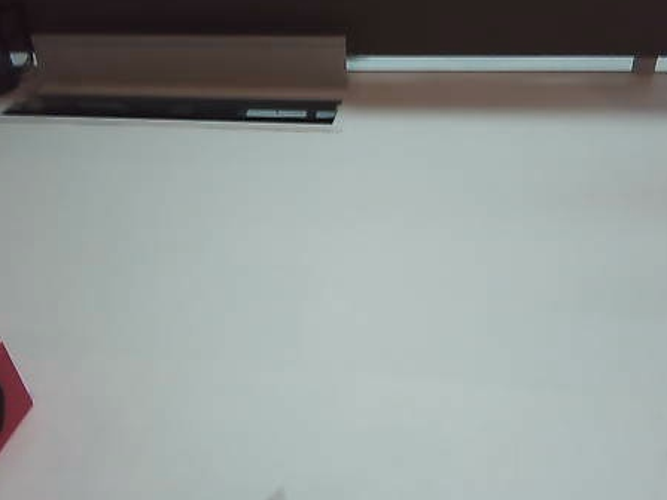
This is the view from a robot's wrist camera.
> At what distance from the camera does pixel 465,76 appear, in centimetres? Return JSON.
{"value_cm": 76.7}
> What is the distance between the camera and pixel 581,493, in centimetres? Return JSON.
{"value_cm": 33.1}
> is pixel 174,6 more distant from the lens than pixel 40,255
Return JSON.
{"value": true}
> Which one is farther, camera-wise: pixel 206,429 or pixel 316,119? Return JSON.
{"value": "pixel 316,119"}
> distance pixel 442,225 and pixel 40,255
Measure in centimetres. Return JSON.
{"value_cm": 31.2}
